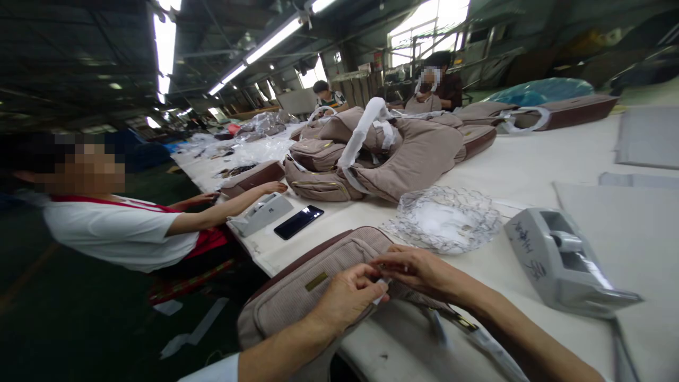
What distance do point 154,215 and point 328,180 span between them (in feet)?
1.91

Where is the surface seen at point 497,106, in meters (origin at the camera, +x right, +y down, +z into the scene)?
(0.903, -0.632, 0.949)

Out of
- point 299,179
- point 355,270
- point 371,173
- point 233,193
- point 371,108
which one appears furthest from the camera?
point 233,193

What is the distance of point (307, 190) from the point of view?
0.62 meters

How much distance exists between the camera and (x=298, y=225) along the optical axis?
1.870 ft

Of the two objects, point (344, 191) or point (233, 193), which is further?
point (233, 193)

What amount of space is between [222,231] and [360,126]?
0.96m

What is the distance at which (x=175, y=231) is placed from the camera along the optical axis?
537mm

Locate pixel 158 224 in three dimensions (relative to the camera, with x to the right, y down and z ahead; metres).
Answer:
(-0.562, 0.144, 0.510)

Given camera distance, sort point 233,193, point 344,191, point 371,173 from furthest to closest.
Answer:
point 233,193
point 344,191
point 371,173

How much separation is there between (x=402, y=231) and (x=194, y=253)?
35.58 inches

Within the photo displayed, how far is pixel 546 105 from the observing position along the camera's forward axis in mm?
802

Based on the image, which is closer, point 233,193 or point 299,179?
point 299,179

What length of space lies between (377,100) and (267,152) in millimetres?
902

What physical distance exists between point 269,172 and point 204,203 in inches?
16.28

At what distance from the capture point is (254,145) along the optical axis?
1.19 meters

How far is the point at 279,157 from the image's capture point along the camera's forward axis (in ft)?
3.29

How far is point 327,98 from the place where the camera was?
201.4 centimetres

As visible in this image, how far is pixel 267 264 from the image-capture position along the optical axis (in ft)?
1.49

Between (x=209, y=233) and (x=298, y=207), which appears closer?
(x=298, y=207)

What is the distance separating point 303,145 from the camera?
0.73 m

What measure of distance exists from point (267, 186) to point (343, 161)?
1.327 ft

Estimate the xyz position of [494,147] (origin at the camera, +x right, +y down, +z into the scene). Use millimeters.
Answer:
(692, -248, 743)
